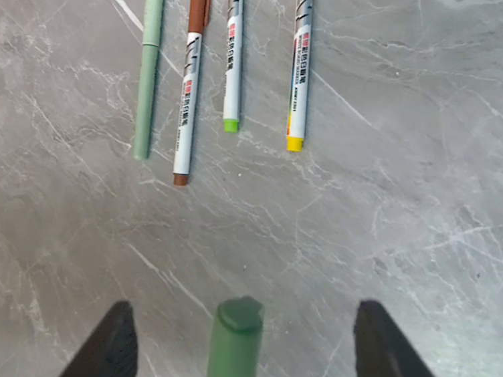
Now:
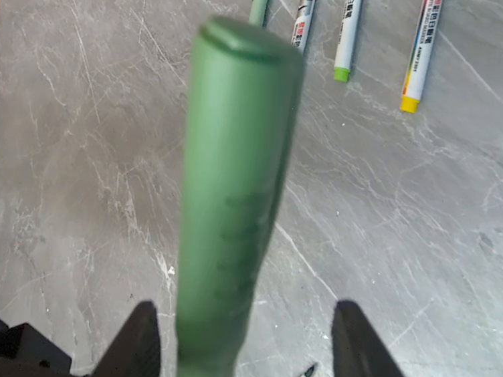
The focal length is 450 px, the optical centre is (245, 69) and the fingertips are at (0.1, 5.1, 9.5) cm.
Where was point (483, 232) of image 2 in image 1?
[376, 257]
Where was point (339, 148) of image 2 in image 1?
[238, 199]
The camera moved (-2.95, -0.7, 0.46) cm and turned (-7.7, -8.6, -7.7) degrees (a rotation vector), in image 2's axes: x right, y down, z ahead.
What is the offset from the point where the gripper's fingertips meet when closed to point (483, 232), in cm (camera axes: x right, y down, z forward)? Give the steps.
In image 1: (376, 257)
Lens distortion: small
Without the rotation = (376, 257) rotated by (7.7, 8.6, 7.7) degrees = (421, 217)
Parallax in x = 421 - 483 = -62 px
Pixels from centre = 421 - 245 = 176 px
Depth = (focal length · move right - pixels from centre · move ahead) / parallax = (450 · (-2.95) - 176 · 0.46) / (-62) = (-1327.5 - 80.96) / (-62) = -1408.46 / (-62) = 22.7 cm
Right of the camera ≈ 12.0 cm
Down from the camera ≈ 7.7 cm
From the fingertips = (right, down, depth) - fingertips = (12.0, 7.7, 22.7) - (0.1, 5.1, 9.5) = (11.9, 2.6, 13.2) cm
Would the fingertips close on that exact spot? no
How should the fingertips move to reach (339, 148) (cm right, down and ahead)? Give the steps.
In image 1: (238, 199)
Lens distortion: small
Without the rotation = (238, 199) rotated by (7.7, 8.6, 7.7) degrees = (292, 139)
Parallax in x = 292 - 339 = -47 px
Pixels from centre = 292 - 245 = 47 px
Depth = (focal length · move right - pixels from centre · move ahead) / parallax = (450 · (-2.95) - 47 · 0.46) / (-47) = (-1327.5 - 21.62) / (-47) = -1349.12 / (-47) = 28.7 cm
Right of the camera ≈ 6.0 cm
Down from the camera ≈ 4.6 cm
From the fingertips = (right, down, depth) - fingertips = (6.0, 4.6, 28.7) - (0.1, 5.1, 9.5) = (5.9, -0.5, 19.2) cm
Would the fingertips close on that exact spot? no
